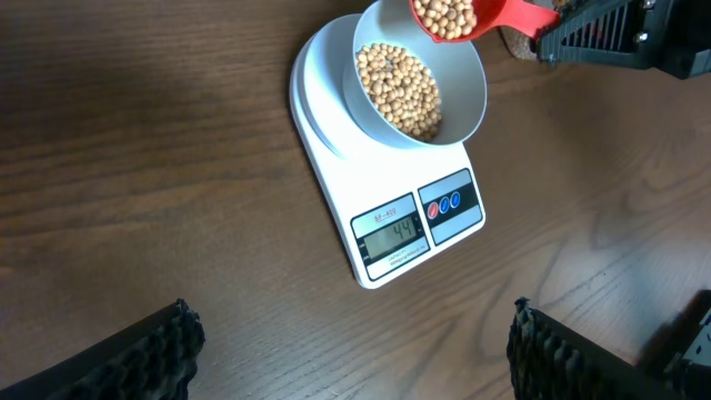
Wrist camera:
does the tool need to go right to center on the display
Yep.
How much distance separates the camera from the red scoop? No need to be exact.
0.23 meters.
is the bowl at column 386, row 27 more right than the gripper fingers
Yep.
The display — how far ahead of the fingertips along the approach axis? No need to be exact.
0.20 meters.
Going 0.14 meters along the direction the fingers point: short of the bowl at column 386, row 27 still?
Yep.
